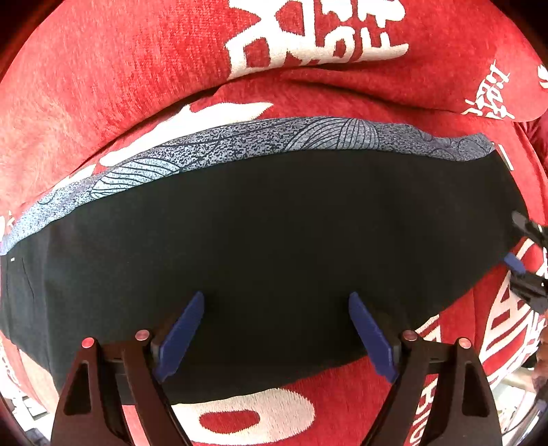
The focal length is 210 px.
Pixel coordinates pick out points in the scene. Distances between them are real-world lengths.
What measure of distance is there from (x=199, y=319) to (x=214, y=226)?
0.057 metres

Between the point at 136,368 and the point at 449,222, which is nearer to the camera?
the point at 136,368

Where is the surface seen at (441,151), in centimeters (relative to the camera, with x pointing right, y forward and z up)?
(17.7, 16.1, 8.8)

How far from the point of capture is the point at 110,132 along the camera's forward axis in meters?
0.149

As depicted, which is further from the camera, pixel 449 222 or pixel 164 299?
pixel 449 222

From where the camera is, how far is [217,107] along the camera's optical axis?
16.3 centimetres

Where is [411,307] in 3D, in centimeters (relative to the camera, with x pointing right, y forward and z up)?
(9.5, 12.0, -5.1)

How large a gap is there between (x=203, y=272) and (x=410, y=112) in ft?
0.958

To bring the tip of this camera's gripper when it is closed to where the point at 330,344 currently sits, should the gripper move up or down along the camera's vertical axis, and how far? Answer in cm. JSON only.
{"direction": "down", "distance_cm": 3.1}

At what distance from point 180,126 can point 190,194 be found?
0.279ft

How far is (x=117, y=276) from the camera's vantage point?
0.120 meters

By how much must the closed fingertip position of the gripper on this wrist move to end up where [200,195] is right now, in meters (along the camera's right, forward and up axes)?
(-0.050, 0.003, 0.061)

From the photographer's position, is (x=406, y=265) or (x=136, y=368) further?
(x=406, y=265)

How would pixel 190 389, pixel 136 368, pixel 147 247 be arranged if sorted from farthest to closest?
pixel 147 247 → pixel 190 389 → pixel 136 368

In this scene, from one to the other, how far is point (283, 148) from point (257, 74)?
9.4 centimetres

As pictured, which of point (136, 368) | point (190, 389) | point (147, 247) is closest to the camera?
point (136, 368)

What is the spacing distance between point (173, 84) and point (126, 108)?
2.04 inches

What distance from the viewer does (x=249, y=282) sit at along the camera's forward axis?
0.121 metres

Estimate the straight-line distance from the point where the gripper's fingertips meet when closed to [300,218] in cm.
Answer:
4.7

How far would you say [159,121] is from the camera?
16.7cm

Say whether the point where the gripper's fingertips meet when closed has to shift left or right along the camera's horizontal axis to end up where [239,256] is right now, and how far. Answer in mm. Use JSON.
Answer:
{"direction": "left", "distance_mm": 21}

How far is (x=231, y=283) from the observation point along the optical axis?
4.76 inches

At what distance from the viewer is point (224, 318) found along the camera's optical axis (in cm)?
11.4

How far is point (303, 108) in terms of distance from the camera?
0.170 metres

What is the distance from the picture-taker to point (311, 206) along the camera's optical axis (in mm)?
133

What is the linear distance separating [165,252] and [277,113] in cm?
14.5

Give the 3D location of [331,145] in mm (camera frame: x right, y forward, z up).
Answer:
(41, 144, 66)
